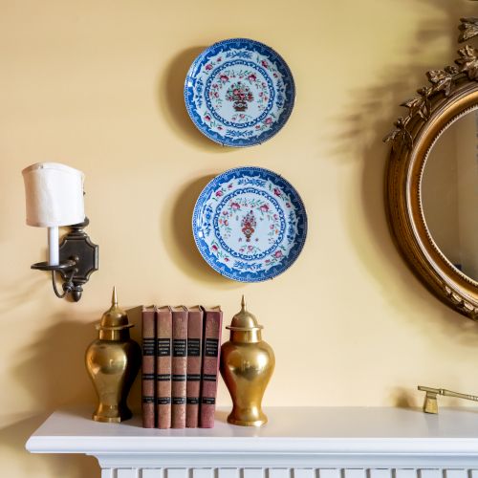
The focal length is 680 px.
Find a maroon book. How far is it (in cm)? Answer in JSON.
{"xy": [209, 365], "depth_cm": 126.7}
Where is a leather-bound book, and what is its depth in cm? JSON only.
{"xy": [193, 365], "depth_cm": 126.6}
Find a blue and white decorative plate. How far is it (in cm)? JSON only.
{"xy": [249, 224], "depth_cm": 139.3}
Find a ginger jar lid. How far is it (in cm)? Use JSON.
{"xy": [114, 316], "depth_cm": 129.7}
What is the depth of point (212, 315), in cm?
126.8
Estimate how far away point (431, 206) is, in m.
1.368
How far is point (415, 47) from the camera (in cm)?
142.0
